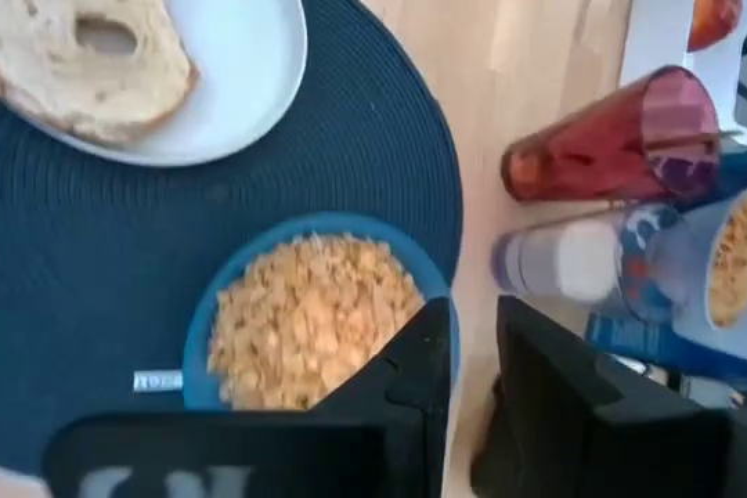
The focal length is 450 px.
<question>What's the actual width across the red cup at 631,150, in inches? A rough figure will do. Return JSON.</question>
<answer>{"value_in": 3}</answer>
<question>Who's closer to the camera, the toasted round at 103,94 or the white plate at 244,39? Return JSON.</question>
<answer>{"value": "toasted round"}</answer>
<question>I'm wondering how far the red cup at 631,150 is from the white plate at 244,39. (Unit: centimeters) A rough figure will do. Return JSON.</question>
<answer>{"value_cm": 28}</answer>
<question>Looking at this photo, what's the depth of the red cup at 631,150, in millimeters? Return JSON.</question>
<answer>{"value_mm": 300}</answer>
